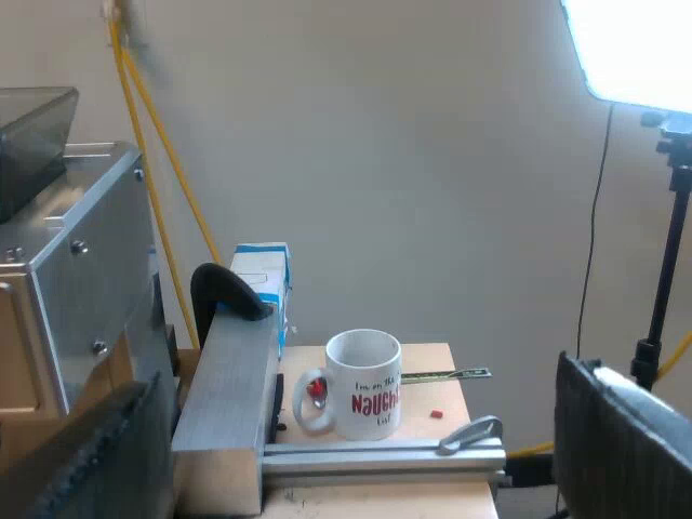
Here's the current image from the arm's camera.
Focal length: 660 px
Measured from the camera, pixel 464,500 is 636mm away.
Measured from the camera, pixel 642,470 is 83mm away.
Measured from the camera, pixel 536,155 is 1317mm away.
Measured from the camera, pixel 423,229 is 1360mm away.
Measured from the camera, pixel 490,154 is 1309mm away.
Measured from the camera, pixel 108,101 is 1216mm away.
